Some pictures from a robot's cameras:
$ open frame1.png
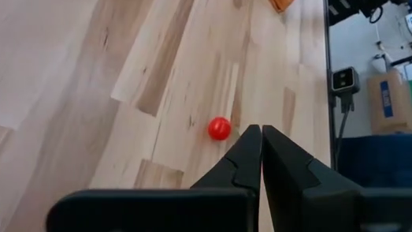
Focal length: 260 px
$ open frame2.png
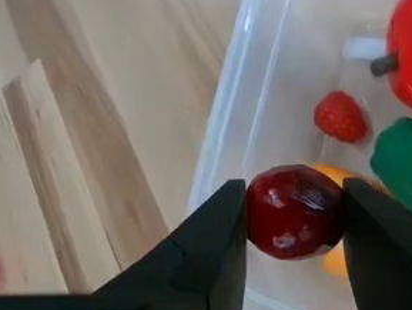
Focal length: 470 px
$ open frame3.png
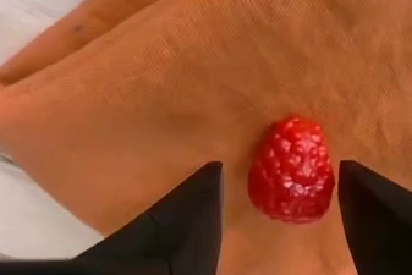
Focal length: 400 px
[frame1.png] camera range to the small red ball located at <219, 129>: 10.6 inches
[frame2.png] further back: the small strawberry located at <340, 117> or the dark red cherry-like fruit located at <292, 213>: The small strawberry
